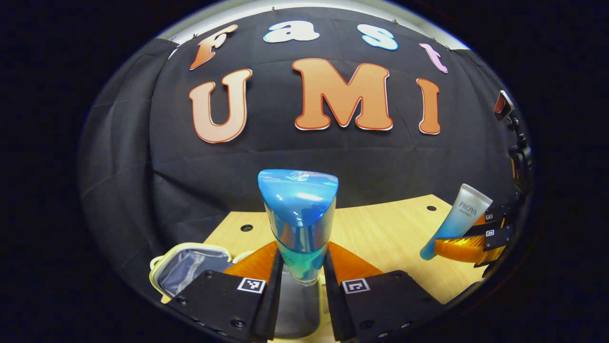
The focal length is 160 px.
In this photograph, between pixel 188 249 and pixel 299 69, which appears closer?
pixel 188 249

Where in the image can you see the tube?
(457, 216)

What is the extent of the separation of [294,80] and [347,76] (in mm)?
202

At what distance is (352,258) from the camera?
9.9 centimetres

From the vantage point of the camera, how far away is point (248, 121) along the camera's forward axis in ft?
1.700

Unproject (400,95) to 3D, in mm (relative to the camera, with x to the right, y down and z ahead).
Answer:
(417, -391, 478)

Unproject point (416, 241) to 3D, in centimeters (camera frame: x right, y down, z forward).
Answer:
(41.2, 27.8, 39.4)

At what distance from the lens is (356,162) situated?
1.992ft

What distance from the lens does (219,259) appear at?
33.4cm

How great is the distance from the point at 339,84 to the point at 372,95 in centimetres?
14.2

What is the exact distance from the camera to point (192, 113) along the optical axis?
0.490 metres

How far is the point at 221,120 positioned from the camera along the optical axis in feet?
1.688

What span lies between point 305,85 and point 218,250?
2.286ft

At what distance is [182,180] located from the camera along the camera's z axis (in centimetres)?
60.1

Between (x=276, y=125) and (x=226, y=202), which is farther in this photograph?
(x=226, y=202)

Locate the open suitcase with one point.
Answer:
(188, 264)

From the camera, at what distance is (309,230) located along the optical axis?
0.076 meters

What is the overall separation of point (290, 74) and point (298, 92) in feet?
0.305

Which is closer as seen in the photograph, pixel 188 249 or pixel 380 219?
pixel 188 249

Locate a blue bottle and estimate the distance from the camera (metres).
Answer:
(299, 216), 0.073 metres
